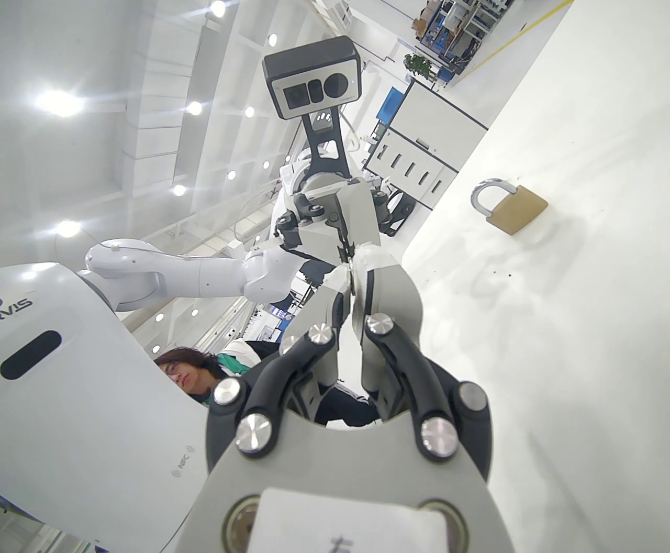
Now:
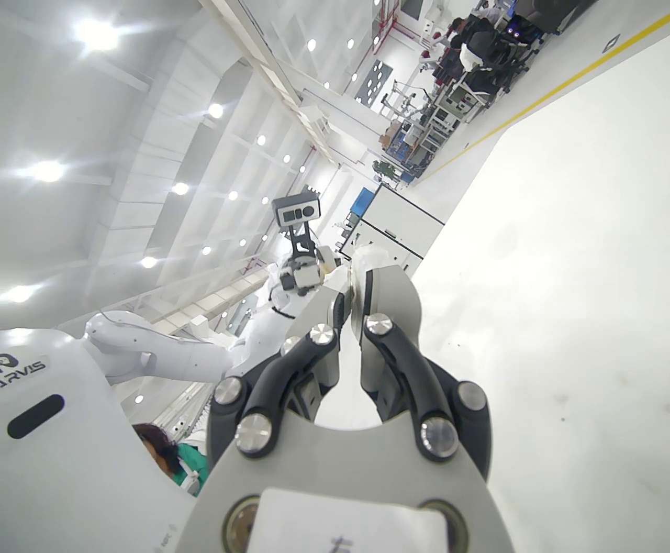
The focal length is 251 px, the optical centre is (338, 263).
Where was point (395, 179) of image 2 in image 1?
[431, 78]
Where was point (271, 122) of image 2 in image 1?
[282, 15]
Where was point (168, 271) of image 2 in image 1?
[199, 197]
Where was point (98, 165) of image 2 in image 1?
[107, 91]
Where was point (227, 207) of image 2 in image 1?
[246, 125]
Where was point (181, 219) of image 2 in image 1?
[201, 143]
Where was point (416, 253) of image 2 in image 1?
[451, 166]
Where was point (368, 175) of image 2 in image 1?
[399, 74]
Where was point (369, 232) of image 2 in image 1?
[398, 142]
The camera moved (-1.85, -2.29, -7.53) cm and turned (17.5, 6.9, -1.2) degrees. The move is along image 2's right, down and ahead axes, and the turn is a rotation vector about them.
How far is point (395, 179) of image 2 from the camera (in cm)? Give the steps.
Match in image 1: (431, 78)
Lens distortion: too large to triangulate
Estimated depth ≈ 668.6 cm
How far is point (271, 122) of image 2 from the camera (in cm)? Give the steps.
Match in image 1: (282, 15)
Lens distortion: too large to triangulate
Estimated depth ≈ 516.5 cm
